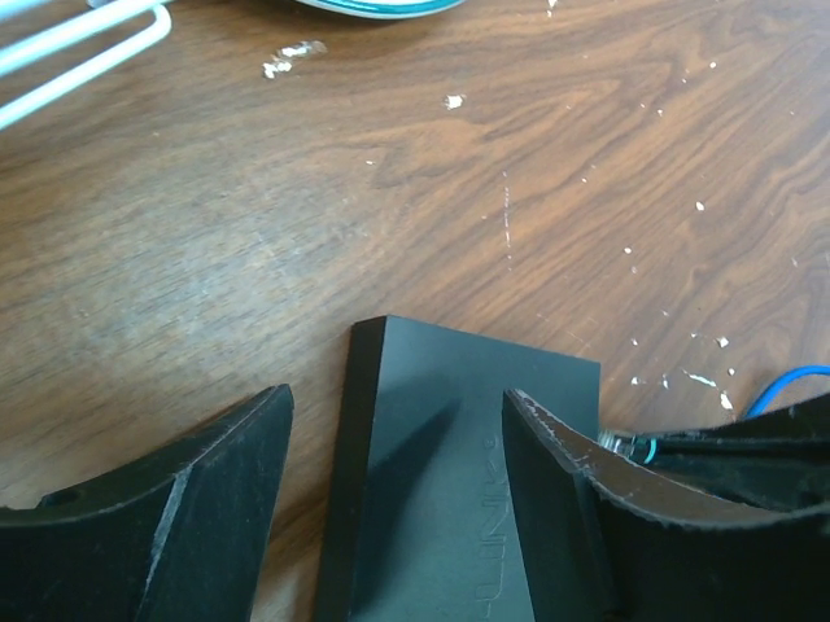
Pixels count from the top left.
Figure out the distance from the fingertips to the switch @ 454,493. Tell me briefly. -> Measured at the fingertips, my distance to the switch @ 454,493 is 0.040 meters.
